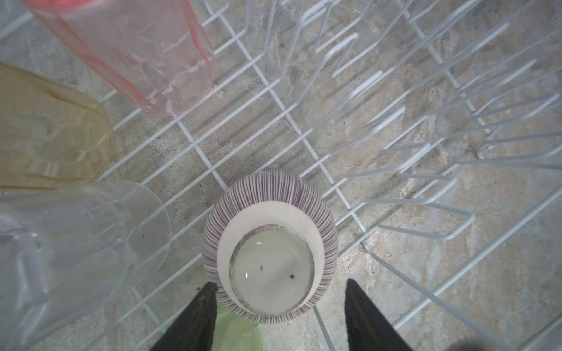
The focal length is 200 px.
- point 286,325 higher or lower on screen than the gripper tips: lower
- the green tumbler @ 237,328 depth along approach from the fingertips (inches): 1.2
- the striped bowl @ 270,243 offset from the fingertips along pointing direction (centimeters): 2.5
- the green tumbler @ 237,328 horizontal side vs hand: left
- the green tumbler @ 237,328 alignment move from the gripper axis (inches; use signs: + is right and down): (-1.2, 3.3)
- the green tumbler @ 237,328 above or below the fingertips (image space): below
